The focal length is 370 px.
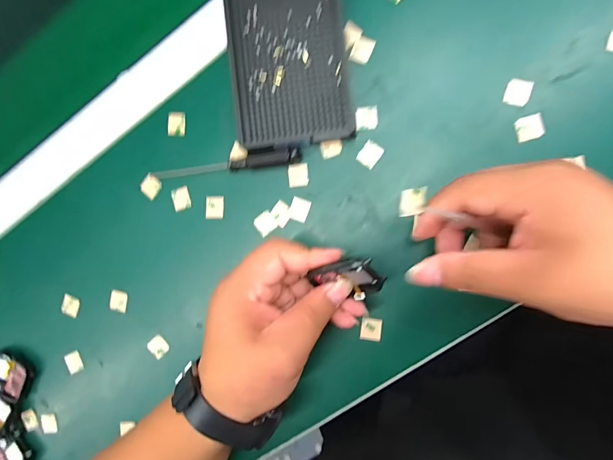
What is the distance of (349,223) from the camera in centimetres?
29.7

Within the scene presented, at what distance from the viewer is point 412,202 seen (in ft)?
0.700

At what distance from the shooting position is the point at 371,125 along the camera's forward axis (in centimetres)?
29.4

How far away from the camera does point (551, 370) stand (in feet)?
1.193

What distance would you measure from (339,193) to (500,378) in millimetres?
251

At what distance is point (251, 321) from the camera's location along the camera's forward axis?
228 mm

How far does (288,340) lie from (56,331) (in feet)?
0.804

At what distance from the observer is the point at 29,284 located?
0.346m

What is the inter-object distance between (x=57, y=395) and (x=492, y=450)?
401 millimetres

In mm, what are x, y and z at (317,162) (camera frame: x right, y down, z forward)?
(8, -55, 300)

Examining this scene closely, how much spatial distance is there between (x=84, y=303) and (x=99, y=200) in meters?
0.097

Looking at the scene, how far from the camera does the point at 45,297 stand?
13.40 inches

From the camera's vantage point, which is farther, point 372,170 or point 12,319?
point 12,319

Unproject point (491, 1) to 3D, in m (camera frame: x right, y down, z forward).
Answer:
(0.139, -0.172, 0.284)

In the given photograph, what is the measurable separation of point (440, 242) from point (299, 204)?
0.112 meters

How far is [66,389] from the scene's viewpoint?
336 millimetres

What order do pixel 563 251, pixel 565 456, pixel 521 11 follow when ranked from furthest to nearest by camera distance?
pixel 565 456 → pixel 521 11 → pixel 563 251

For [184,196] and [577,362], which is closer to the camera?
[184,196]

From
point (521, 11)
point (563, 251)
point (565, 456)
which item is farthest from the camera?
point (565, 456)

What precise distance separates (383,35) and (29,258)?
0.374m

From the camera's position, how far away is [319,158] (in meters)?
0.300

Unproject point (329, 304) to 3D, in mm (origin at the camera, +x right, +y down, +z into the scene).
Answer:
(15, 49, 246)

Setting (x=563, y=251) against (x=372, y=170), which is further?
(x=372, y=170)
